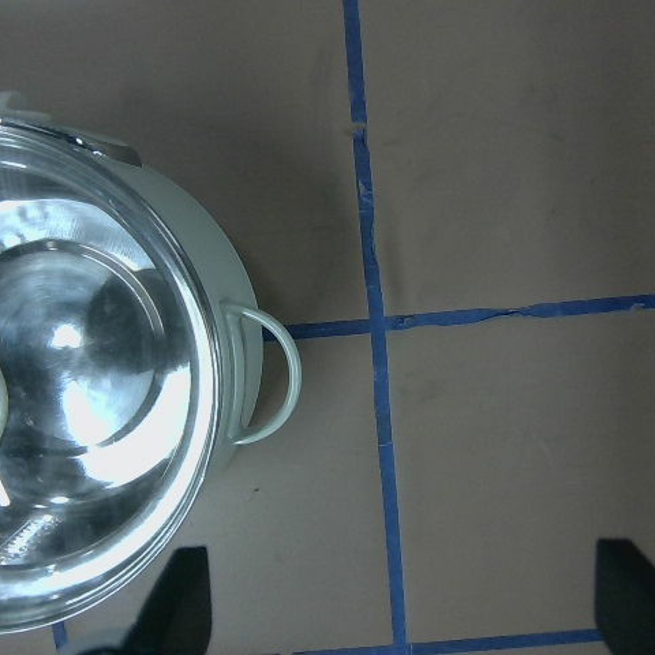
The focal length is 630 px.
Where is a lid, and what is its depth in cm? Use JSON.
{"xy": [64, 365], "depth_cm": 39.8}
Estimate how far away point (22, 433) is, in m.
0.401
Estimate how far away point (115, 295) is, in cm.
39.1
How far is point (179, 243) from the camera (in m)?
0.296
